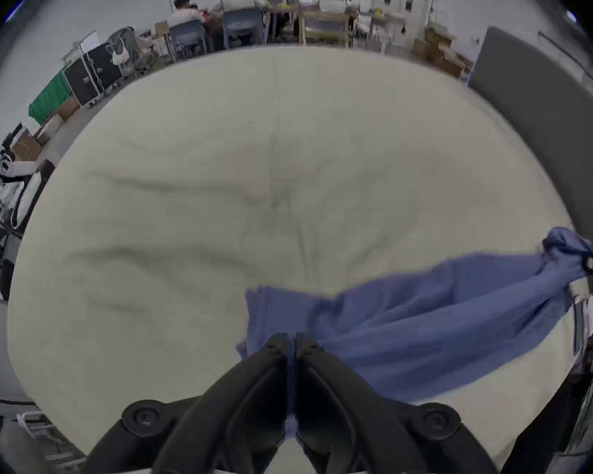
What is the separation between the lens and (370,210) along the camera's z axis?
0.240 metres

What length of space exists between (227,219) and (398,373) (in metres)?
0.238

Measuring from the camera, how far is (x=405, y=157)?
0.964 ft

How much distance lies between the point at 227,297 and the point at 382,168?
268mm

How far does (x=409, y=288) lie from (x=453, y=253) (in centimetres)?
9.2

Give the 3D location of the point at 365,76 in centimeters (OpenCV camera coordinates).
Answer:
(21.1, -49.5, 48.5)

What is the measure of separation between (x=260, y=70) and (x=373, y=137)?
0.459 m

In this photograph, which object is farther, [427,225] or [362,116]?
[362,116]

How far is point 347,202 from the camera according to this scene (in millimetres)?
245

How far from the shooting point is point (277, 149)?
0.957ft

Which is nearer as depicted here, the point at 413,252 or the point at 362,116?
the point at 413,252

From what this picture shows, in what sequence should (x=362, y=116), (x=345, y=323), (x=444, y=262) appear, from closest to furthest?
(x=345, y=323)
(x=444, y=262)
(x=362, y=116)

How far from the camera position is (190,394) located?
0.142 m

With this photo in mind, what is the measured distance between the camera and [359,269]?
0.669 ft

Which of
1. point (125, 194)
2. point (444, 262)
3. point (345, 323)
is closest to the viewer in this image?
point (345, 323)

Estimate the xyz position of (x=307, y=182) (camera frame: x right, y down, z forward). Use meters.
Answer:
(0.015, -0.071, 0.260)

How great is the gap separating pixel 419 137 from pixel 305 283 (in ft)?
1.187

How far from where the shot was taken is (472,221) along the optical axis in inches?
9.36

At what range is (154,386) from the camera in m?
0.140

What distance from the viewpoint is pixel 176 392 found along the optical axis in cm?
14.1

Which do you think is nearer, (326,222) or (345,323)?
(345,323)

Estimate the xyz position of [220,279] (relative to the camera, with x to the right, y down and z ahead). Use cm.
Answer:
(-7.8, 4.4, 19.8)

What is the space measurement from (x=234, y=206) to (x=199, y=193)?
0.193 ft
